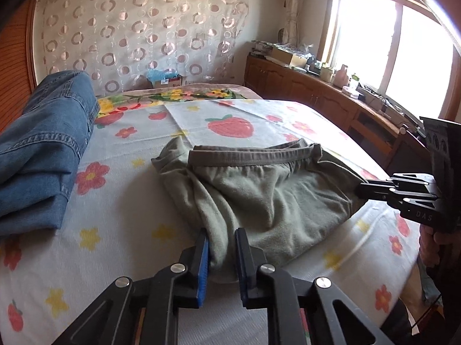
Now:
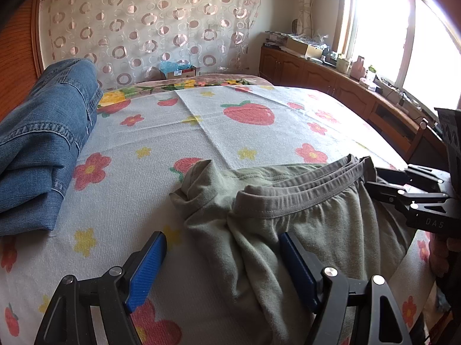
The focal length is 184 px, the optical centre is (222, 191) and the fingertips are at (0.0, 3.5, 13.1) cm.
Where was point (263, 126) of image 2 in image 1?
[242, 139]
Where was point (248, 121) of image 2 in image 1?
[229, 135]
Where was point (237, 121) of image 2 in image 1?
[219, 135]
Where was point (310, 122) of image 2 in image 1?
[286, 134]
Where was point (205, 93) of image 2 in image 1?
[191, 107]
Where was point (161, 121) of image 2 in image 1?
[152, 134]
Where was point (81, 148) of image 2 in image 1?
[81, 157]
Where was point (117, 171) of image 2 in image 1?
[116, 178]
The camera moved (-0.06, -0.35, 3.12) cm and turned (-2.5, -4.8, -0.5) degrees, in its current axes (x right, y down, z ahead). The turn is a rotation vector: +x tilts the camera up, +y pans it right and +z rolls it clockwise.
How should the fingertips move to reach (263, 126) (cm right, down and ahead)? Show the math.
Match in image 1: (242, 139)
Lens distortion: small
Corrected for the turn = (242, 139) rotated by (2.5, 4.8, 0.5) degrees = (259, 130)
Disparity in x = 259 - 263 = -4 px, too small to triangulate
Depth ~ 22.2 cm
Right of the camera ~ 5.2 cm
Down from the camera ~ -8.2 cm
Offset = (right, down, depth) - fingertips = (5.2, -8.2, 22.2) - (0.0, 3.5, 13.1) = (5.2, -11.7, 9.1) cm
Between the fingers? no
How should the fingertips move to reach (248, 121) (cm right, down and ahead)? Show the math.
Match in image 1: (229, 135)
Lens distortion: small
Corrected for the turn = (229, 135) rotated by (2.5, 4.8, 0.5) degrees = (245, 126)
Disparity in y = 126 - 121 = 5 px, too small to triangulate
Depth ~ 22.9 cm
Right of the camera ~ 3.3 cm
Down from the camera ~ -9.2 cm
Offset = (right, down, depth) - fingertips = (3.3, -9.2, 22.9) - (0.0, 3.5, 13.1) = (3.3, -12.7, 9.8) cm
Between the fingers? no
